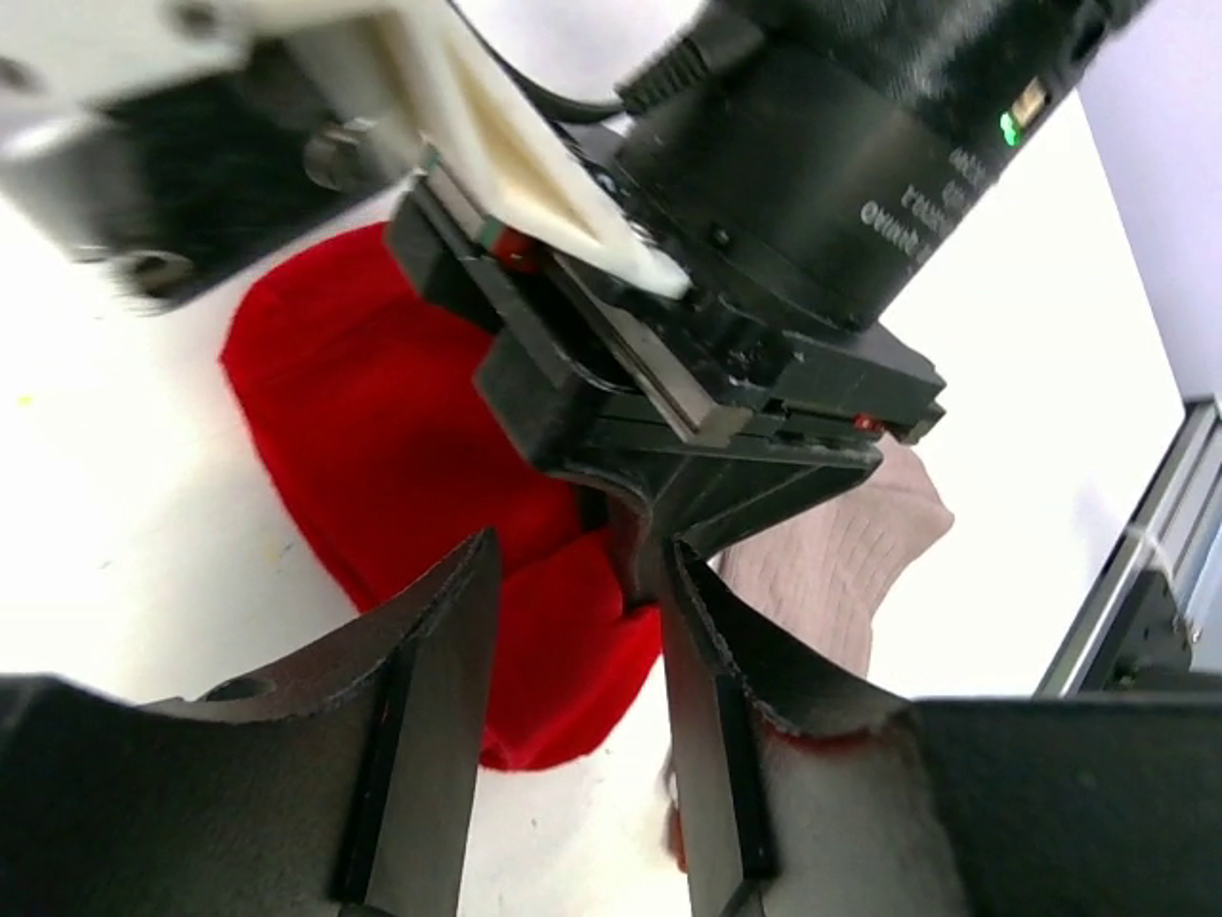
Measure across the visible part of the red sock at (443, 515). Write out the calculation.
Physical size ≈ 14.2 cm
Opposite edges: (290, 260), (585, 751)
Size in the image = √((585 − 290)² + (751 − 260)²) = 573 px
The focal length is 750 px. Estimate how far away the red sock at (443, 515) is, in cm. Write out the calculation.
Depth = focal length × physical size ÷ size in the image = 750 × 14.2 ÷ 573 = 18.6 cm
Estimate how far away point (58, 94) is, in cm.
6.0
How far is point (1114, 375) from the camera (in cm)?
46.4
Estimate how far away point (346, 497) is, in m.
0.182
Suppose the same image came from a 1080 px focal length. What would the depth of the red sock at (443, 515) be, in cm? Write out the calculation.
Depth = focal length × physical size ÷ size in the image = 1080 × 14.2 ÷ 573 = 26.8 cm
